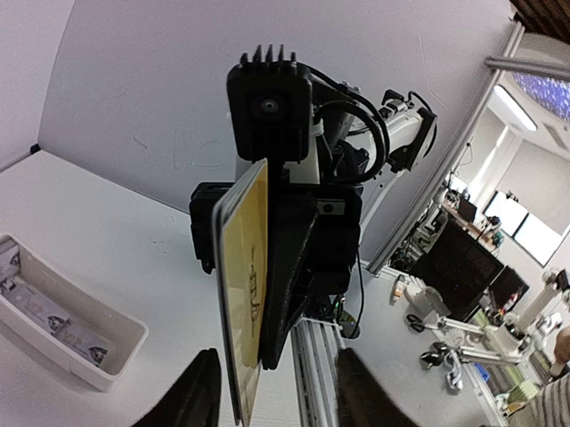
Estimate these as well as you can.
How far from the camera would you say point (439, 103) is?
68.7 cm.
How far from the camera would you say point (385, 342) is?
62.4 cm.
How far from the camera would you say point (272, 291) is?
12.4 cm.
